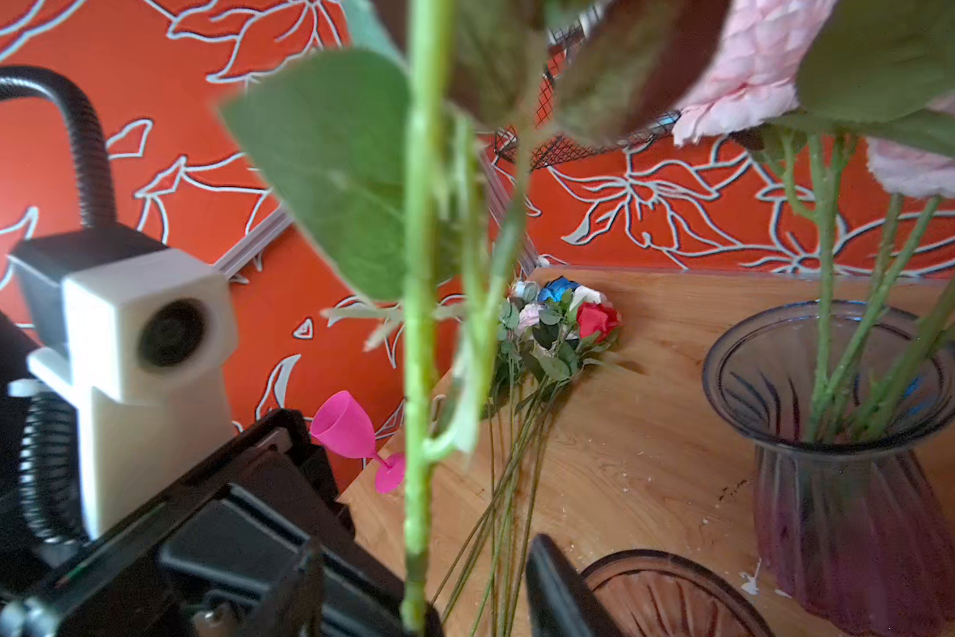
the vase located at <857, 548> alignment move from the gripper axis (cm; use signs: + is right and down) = (27, 13)
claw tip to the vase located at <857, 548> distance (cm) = 31
